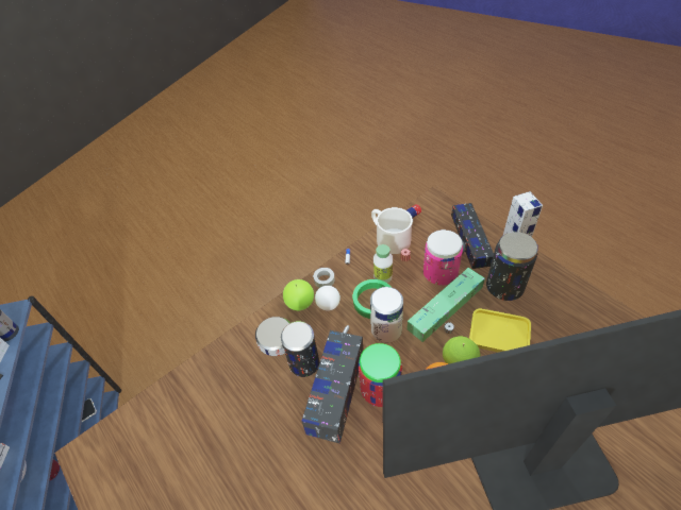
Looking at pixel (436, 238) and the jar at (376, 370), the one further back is pixel (436, 238).
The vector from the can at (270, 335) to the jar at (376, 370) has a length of 27.2 cm.
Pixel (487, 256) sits 116.1 cm from the camera.
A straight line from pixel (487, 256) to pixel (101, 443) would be 92.7 cm long.
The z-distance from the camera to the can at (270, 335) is 106.4 cm.
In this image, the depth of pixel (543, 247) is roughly 239.5 cm.
